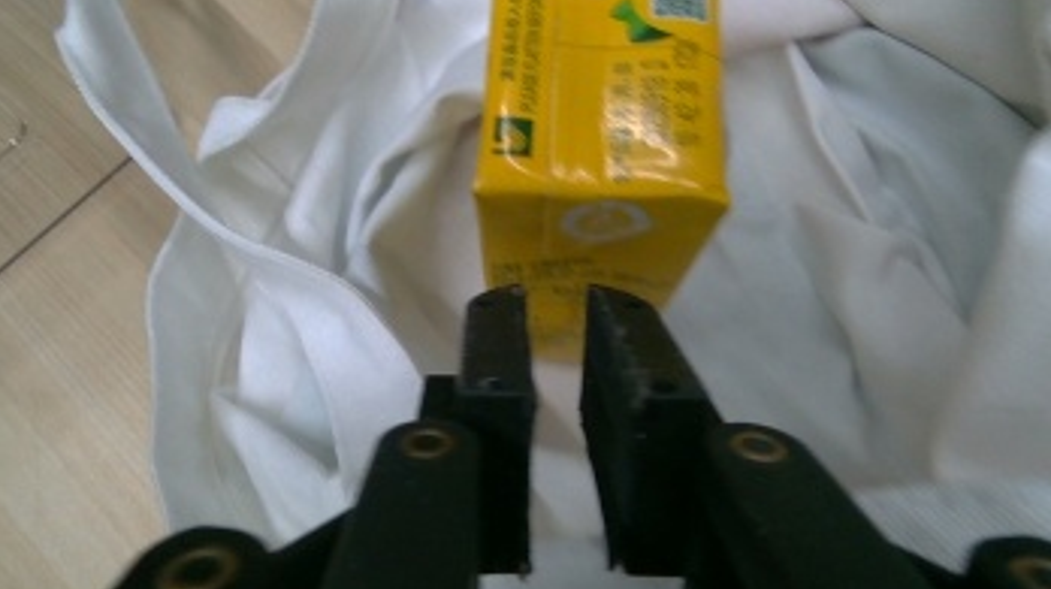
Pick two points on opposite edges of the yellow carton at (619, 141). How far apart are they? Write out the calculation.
Physical size ≈ 3.7 cm
Edge pixels: (487, 141), (723, 141)
Apparent size = 723 - 487 = 236 px
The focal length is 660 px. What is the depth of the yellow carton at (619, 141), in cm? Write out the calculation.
Depth = focal length * physical size / apparent size = 660 * 3.7 / 236 = 10.3 cm
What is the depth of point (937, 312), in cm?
17.9
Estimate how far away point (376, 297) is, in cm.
16.5
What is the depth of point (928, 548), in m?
0.091
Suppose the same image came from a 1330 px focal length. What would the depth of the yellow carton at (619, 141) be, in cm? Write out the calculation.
Depth = focal length * physical size / apparent size = 1330 * 3.7 / 236 = 20.9 cm
